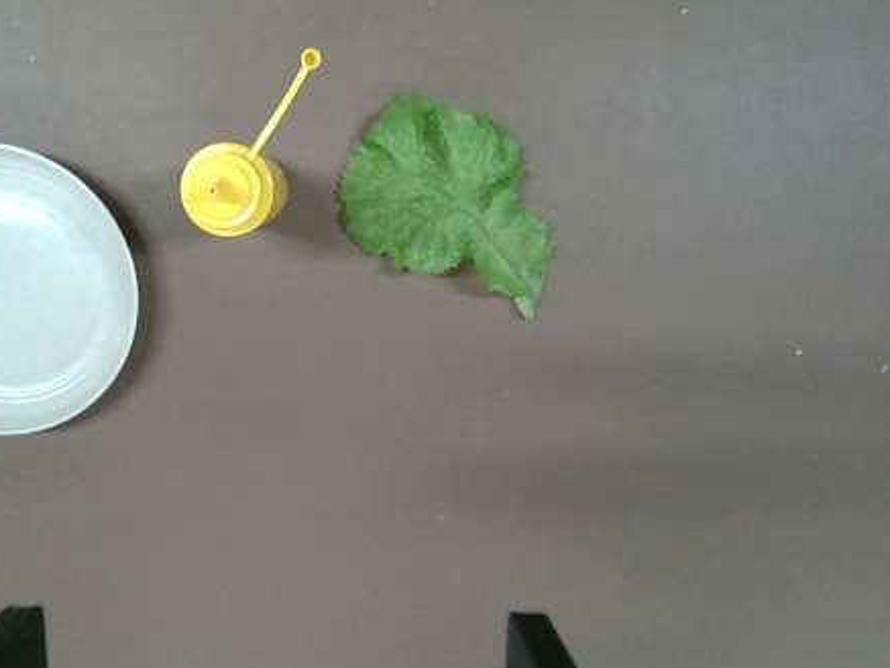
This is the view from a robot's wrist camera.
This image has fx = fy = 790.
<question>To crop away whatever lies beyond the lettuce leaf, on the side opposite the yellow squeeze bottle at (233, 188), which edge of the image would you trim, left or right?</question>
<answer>right</answer>
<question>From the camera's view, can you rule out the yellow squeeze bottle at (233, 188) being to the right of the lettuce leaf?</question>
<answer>yes</answer>
